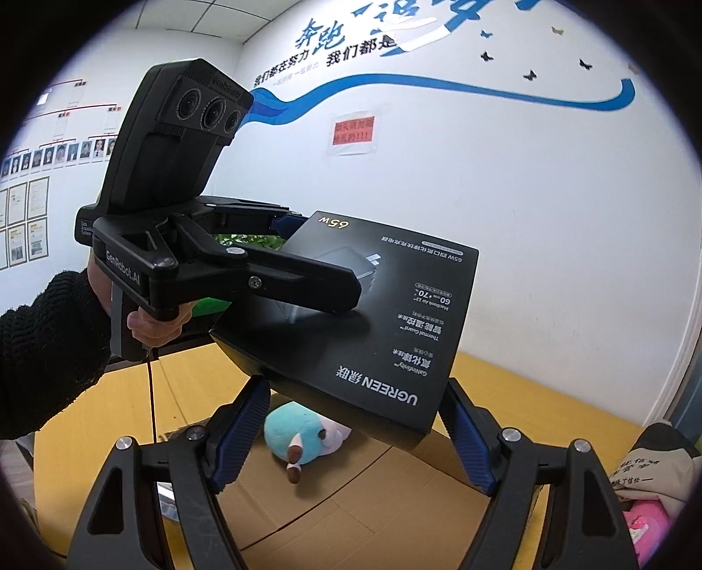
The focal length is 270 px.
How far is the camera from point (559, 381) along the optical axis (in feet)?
2.236

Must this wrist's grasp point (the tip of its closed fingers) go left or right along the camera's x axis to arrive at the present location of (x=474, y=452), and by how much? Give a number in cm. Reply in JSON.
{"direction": "right", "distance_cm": 4.1}

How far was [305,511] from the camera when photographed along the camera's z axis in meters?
0.288

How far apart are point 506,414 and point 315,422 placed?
452 mm

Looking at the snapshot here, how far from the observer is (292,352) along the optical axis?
105 mm

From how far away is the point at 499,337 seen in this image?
2.689ft

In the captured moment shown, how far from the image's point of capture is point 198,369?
56.4 centimetres

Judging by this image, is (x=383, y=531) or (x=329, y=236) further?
(x=383, y=531)

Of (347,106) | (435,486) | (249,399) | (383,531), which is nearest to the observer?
(249,399)

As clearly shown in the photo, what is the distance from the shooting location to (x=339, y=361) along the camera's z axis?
10.3cm

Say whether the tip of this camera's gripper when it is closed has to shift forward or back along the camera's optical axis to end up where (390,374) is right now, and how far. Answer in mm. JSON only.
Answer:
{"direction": "back", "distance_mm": 30}

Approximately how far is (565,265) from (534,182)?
0.899 feet

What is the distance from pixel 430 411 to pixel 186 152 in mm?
170

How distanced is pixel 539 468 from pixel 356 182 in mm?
1175

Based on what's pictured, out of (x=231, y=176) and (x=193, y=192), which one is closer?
(x=193, y=192)

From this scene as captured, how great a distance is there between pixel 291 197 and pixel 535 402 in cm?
141.5

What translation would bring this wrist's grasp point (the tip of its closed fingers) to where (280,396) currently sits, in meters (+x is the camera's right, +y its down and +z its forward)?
(-0.130, 0.130, 0.322)

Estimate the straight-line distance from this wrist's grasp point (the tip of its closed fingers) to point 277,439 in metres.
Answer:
0.274

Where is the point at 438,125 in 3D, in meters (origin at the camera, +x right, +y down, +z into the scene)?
(0.313, -0.649, 0.789)

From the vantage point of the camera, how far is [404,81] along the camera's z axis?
81.0 centimetres

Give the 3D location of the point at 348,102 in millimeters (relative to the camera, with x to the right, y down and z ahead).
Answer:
(-22, -937, 1005)

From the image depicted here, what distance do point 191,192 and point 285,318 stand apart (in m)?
0.097

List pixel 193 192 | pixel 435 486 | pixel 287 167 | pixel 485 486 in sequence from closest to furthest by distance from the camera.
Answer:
pixel 485 486 → pixel 193 192 → pixel 435 486 → pixel 287 167

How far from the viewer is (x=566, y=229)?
0.604 metres

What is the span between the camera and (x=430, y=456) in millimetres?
386

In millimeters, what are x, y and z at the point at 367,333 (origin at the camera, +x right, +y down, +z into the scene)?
(6, 12, 110)
